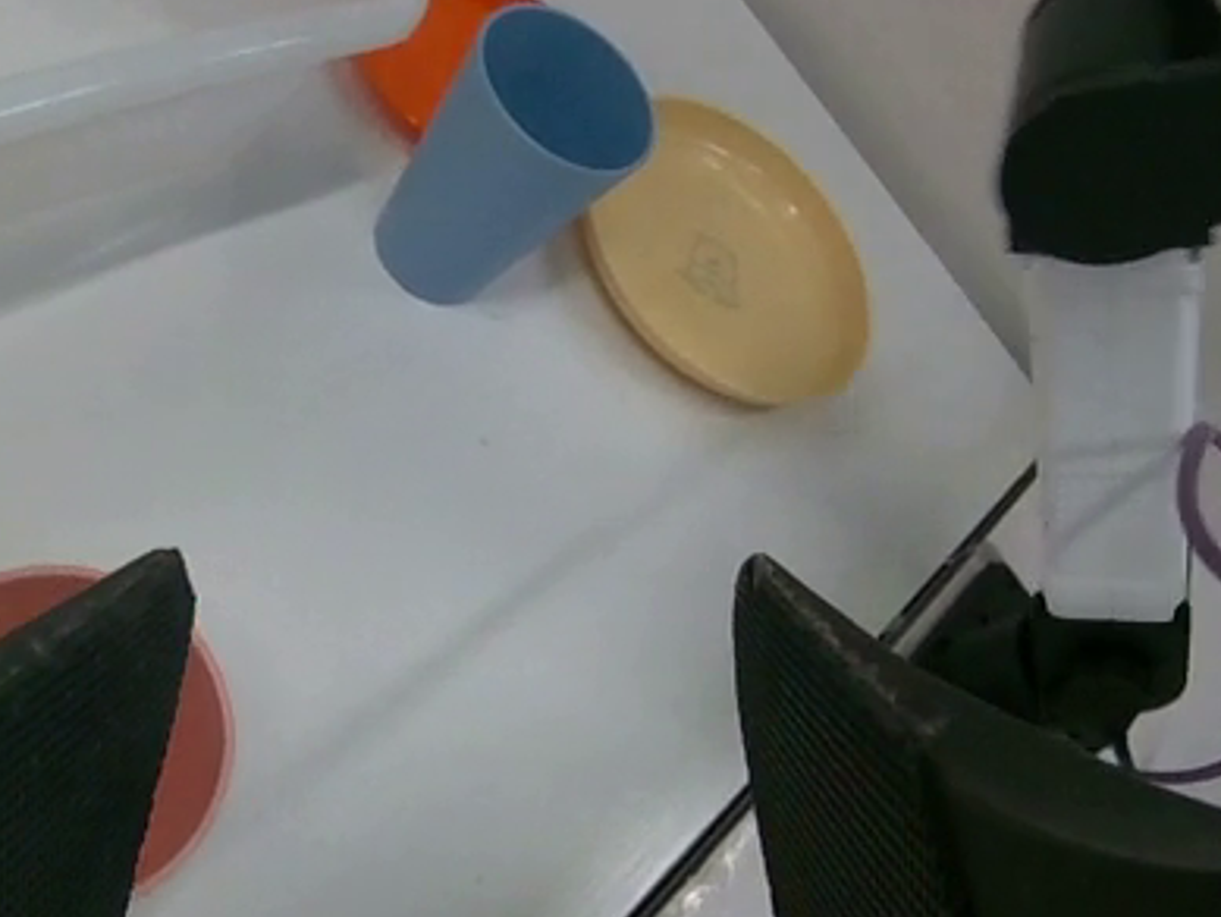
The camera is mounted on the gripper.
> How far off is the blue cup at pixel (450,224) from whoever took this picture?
around 54 centimeters
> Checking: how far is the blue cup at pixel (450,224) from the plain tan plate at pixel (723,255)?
around 23 centimeters
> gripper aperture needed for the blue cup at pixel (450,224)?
around 7 centimeters
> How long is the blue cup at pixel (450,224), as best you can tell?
around 14 centimeters
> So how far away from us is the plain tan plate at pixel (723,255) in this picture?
around 71 centimeters
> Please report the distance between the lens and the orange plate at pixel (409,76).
around 63 centimeters
